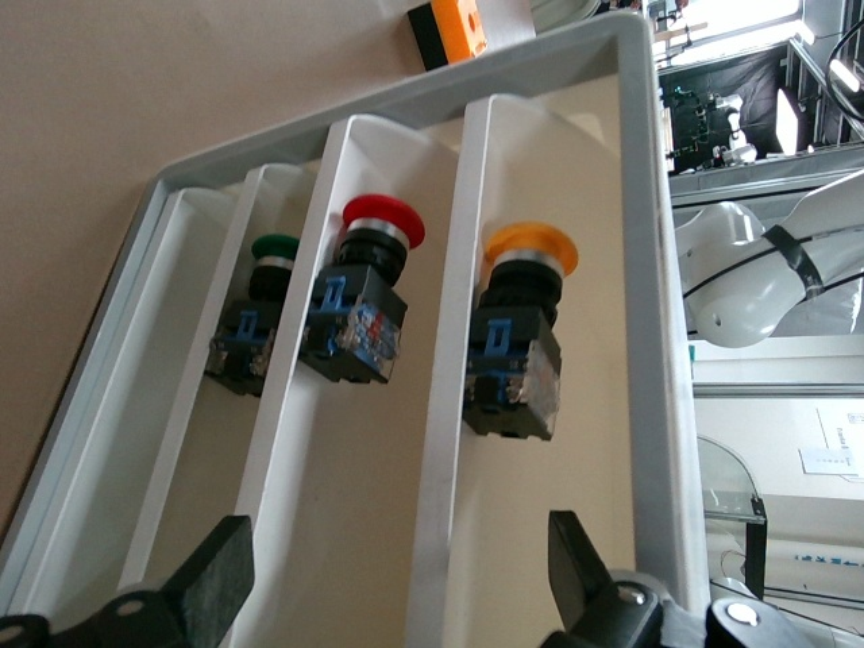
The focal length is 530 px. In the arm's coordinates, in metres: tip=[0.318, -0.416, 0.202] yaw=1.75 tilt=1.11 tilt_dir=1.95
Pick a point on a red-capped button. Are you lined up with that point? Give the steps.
Red-capped button: at (359, 305)
Spot straight below the gripper: (278, 511)
Gap right in the image ≈ 0.019 m
Gap up in the image ≈ 0.075 m
Image right, in the arm's axes = (cos(yaw), sin(yaw)) = (cos(1.75), sin(1.75)) = (-0.178, 0.984)
Image up, in the arm's axes = (-sin(yaw), cos(yaw)) = (-0.984, -0.178)
Move = gap right × image right + gap up × image up = 0.019 × (-0.178, 0.984) + 0.075 × (-0.984, -0.178) = (-0.077, 0.005) m
Goal = tip + move = (0.318, -0.416) + (-0.077, 0.005) = (0.241, -0.411) m
Length of the move = √((-0.077)² + 0.005²) = 0.077 m
Lined up (within 0.02 m)? 0.077 ≥ 0.02, so no
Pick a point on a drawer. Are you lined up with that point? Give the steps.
Drawer: at (596, 405)
Spot straight below the gripper: (278, 511)
Gap right in the image ≈ 0.055 m
Gap up in the image ≈ 0.036 m
Image right, in the arm's axes = (cos(yaw), sin(yaw)) = (cos(1.75), sin(1.75)) = (-0.178, 0.984)
Image up, in the arm's axes = (-sin(yaw), cos(yaw)) = (-0.984, -0.178)
Move = gap right × image right + gap up × image up = 0.055 × (-0.178, 0.984) + 0.036 × (-0.984, -0.178) = (-0.045, 0.048) m
Goal = tip + move = (0.318, -0.416) + (-0.045, 0.048) = (0.273, -0.368) m
Length of the move = √((-0.045)² + 0.048²) = 0.066 m
Lined up (within 0.02 m)? 0.066 ≥ 0.02, so no
